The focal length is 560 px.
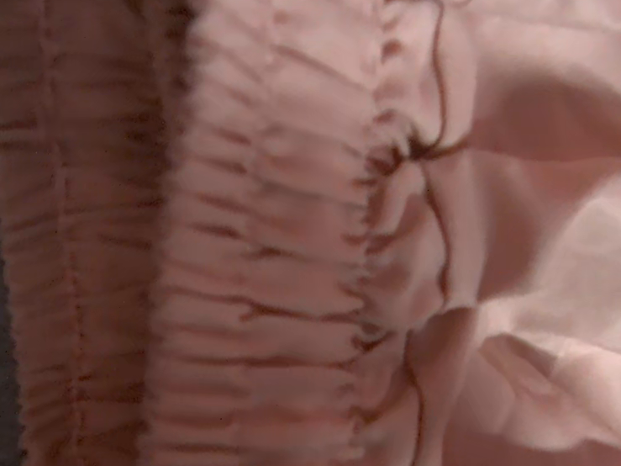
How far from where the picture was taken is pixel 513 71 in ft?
0.332

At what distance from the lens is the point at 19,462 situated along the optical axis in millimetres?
98

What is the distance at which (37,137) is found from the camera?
9.1 cm

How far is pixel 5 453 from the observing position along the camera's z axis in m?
0.097
